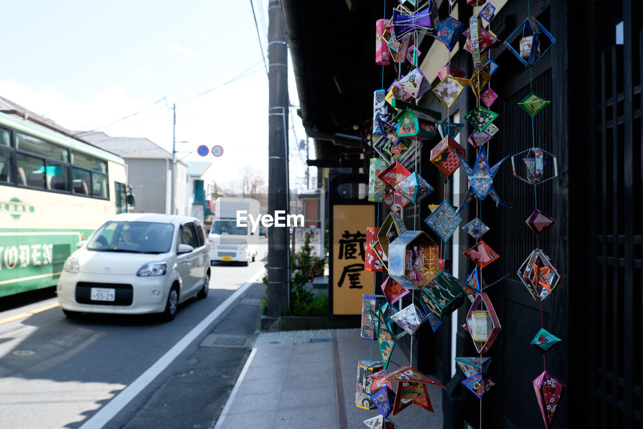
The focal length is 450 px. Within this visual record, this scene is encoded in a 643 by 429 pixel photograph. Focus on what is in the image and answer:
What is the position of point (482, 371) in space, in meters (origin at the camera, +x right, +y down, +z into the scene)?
(0.53, 0.52, 1.46)

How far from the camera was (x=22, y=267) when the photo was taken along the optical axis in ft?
26.4

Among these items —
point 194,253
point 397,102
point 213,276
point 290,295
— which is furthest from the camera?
point 213,276

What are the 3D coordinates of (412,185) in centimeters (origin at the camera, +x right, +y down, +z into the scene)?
(27, -9, 133)

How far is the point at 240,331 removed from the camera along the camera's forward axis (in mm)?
7370

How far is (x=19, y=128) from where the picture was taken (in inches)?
321

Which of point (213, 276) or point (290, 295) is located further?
point (213, 276)

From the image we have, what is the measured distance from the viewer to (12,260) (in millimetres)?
7751

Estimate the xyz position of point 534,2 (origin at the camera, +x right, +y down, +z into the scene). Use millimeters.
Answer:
(1048, -1039, 2189)

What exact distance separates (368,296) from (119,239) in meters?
7.16

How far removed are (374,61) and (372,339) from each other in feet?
16.7

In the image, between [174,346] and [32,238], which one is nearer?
[174,346]

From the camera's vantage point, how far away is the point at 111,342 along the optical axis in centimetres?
614

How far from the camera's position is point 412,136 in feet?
4.55

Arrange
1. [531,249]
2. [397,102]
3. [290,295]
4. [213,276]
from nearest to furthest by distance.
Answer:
[397,102]
[531,249]
[290,295]
[213,276]

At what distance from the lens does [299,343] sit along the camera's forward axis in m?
6.32

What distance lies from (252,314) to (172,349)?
108 inches

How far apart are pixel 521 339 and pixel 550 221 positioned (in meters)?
1.39

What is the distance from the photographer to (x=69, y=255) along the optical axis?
380 inches

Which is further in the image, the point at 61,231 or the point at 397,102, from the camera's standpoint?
the point at 61,231

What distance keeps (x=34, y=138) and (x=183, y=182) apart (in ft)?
114

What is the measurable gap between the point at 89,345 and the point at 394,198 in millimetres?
5823

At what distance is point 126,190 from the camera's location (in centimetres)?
1271
